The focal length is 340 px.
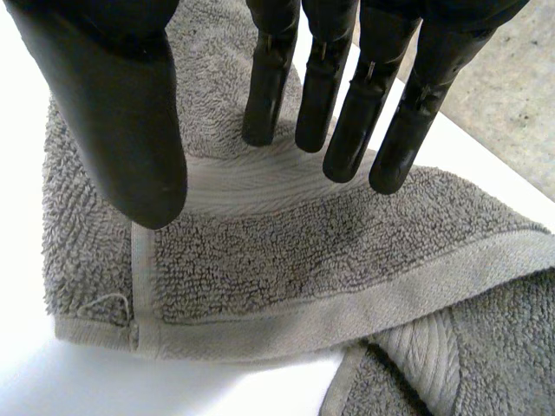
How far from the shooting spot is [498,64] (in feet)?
1.930

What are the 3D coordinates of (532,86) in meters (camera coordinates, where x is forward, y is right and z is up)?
(0.567, 0.433, 0.200)

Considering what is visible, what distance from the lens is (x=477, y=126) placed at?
633mm

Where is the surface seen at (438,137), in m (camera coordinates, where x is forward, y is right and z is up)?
(0.538, 0.259, 0.107)

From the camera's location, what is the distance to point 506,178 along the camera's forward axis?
0.559m

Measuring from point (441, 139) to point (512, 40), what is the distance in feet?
0.731

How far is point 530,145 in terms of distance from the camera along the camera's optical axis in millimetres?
591

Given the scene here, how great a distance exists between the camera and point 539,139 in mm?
581

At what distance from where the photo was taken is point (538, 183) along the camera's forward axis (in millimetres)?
597

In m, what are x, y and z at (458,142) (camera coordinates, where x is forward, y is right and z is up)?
(0.573, 0.310, 0.106)

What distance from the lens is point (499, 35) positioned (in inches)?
22.69

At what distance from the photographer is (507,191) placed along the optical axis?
1.668 feet

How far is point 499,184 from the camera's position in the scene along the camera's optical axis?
51.1 cm
